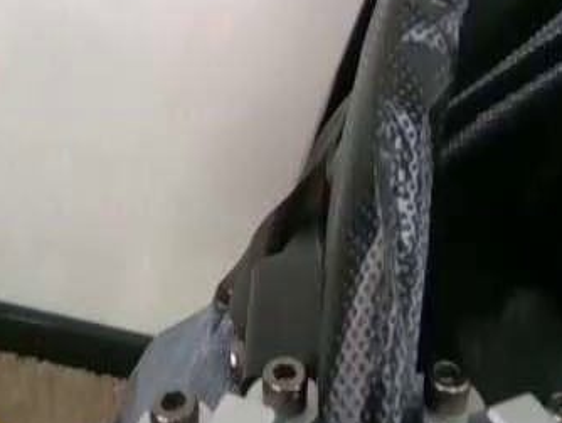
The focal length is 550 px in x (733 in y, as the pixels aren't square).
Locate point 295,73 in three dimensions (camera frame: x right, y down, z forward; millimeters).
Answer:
(12, -81, 435)

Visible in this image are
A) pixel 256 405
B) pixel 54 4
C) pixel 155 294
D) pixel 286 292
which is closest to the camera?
pixel 256 405

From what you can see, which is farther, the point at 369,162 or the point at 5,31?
the point at 5,31

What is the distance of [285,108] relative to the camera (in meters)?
0.45

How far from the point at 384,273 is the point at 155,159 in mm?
386

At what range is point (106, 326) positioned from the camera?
0.53 meters

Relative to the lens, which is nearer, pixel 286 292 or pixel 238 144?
pixel 286 292

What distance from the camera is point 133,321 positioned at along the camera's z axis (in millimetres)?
538

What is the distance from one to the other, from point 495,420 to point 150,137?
39.5 cm

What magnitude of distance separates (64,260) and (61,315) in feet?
0.17

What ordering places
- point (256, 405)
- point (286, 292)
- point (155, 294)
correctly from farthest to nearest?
point (155, 294)
point (286, 292)
point (256, 405)

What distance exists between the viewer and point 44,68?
1.328 ft

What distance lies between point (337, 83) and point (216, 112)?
9.8cm

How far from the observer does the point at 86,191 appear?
460 mm

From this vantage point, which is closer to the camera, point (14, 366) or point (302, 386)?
point (302, 386)

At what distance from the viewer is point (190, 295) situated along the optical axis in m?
0.53

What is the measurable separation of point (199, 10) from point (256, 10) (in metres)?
0.04

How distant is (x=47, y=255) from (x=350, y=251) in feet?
1.47

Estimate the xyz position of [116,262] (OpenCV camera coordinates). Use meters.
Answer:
(-0.151, 0.035, 0.500)

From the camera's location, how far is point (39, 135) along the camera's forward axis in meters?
0.43

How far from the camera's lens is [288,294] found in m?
0.12

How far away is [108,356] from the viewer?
53.0cm

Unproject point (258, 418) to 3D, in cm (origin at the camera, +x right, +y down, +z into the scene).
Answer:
(-0.3, 2.4, 8.2)
